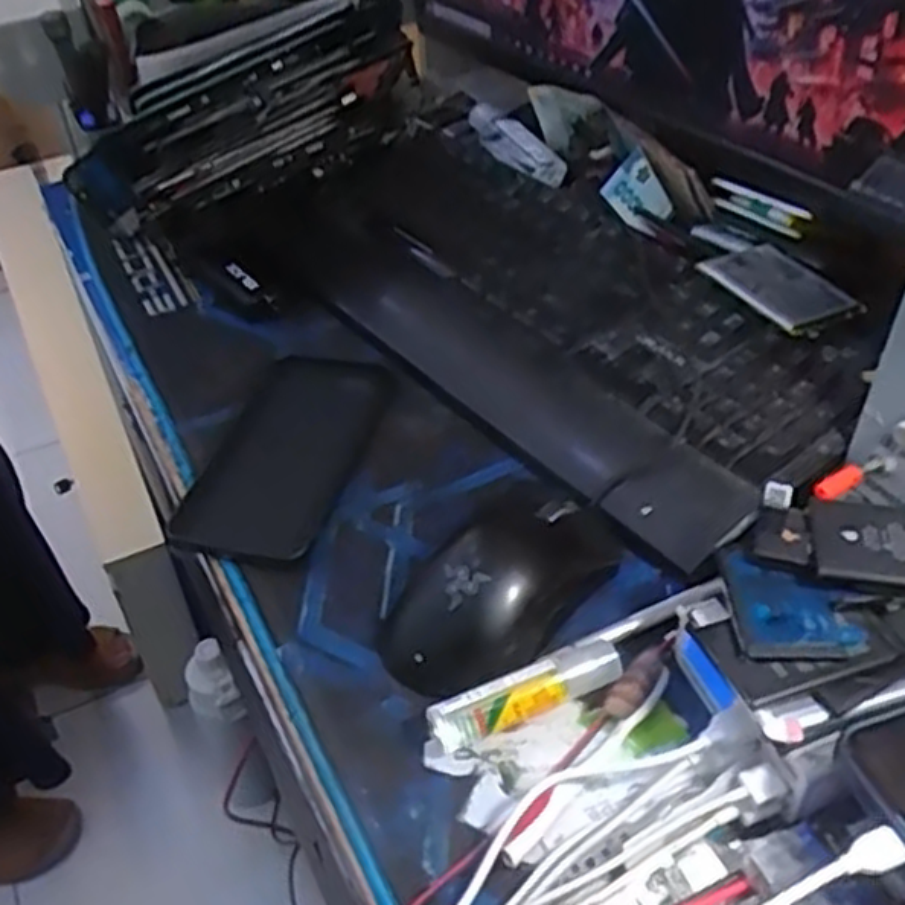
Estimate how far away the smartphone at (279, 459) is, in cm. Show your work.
Opposite edges: (352, 362), (224, 557)
Physical size across the view ≈ 13.1 cm
Apparent size = √((352 − 224)² + (557 − 362)²) = 233 px
Focal length ≈ 960 px
Distance = focal length × physical size ÷ apparent size = 960 × 13.1 ÷ 233 = 54.0 cm
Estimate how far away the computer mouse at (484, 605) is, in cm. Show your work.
Opposite edges: (576, 507), (410, 690)
Physical size across the view ≈ 11.5 cm
Apparent size = √((576 − 410)² + (690 − 507)²) = 247 px
Distance = focal length × physical size ÷ apparent size = 960 × 11.5 ÷ 247 = 44.7 cm
